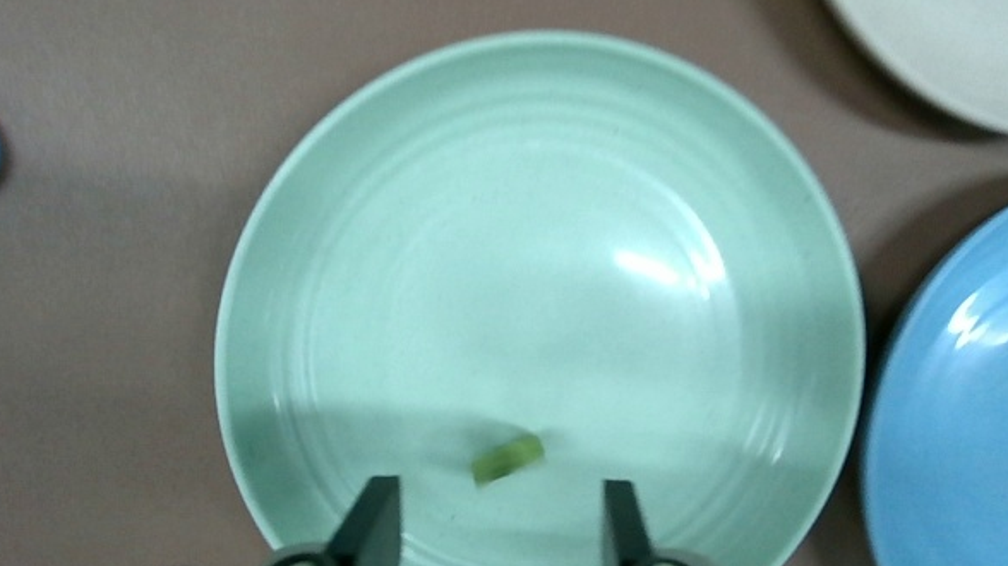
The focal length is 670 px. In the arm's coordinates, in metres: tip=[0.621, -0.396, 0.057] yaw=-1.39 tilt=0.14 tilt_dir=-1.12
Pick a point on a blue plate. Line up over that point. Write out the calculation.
Blue plate: pixel (976, 429)
Going straight down, the gripper lands at: (488, 462)
Gap right in the picture: about 0.186 m
Gap up in the picture: about -0.001 m
Picture right, in the arm's axes = (cos(yaw), sin(yaw)) = (cos(-1.39), sin(-1.39)) = (0.180, -0.984)
Picture up, in the arm's axes = (-sin(yaw), cos(yaw)) = (0.984, 0.180)
Move = gap right * picture right + gap up * picture up = 0.186 * (0.180, -0.984) + (-0.001) * (0.984, 0.180) = (0.032, -0.183) m
Target = tip + move = (0.621, -0.396) + (0.032, -0.183) = (0.653, -0.579) m
Distance to move = sqrt(0.032^2 + (-0.183)^2) = 0.186 m
Lined up before moving (within 0.02 m)? 0.186 >= 0.02, so no
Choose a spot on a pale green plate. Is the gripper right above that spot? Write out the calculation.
Pale green plate: pixel (549, 235)
Going straight down, the gripper lands at: (488, 462)
Gap right in the picture: about 0.022 m
Gap up in the picture: about 0.074 m
Picture right, in the arm's axes = (cos(yaw), sin(yaw)) = (cos(-1.39), sin(-1.39)) = (0.180, -0.984)
Picture up, in the arm's axes = (-sin(yaw), cos(yaw)) = (0.984, 0.180)
Move = gap right * picture right + gap up * picture up = 0.022 * (0.180, -0.984) + 0.074 * (0.984, 0.180) = (0.077, -0.008) m
Target = tip + move = (0.621, -0.396) + (0.077, -0.008) = (0.698, -0.404) m
Distance to move = sqrt(0.077^2 + (-0.008)^2) = 0.077 m
Lined up (within 0.02 m)? 0.077 >= 0.02, so no
